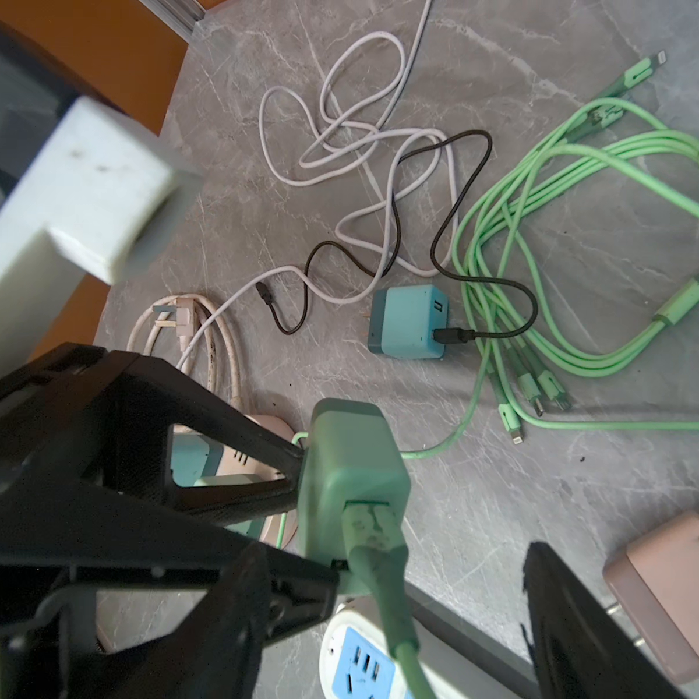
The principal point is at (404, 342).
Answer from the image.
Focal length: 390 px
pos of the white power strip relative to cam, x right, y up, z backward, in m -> (-0.021, -0.164, -0.211)
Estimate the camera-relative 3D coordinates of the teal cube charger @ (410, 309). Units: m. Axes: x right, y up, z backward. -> (0.009, 0.016, -0.240)
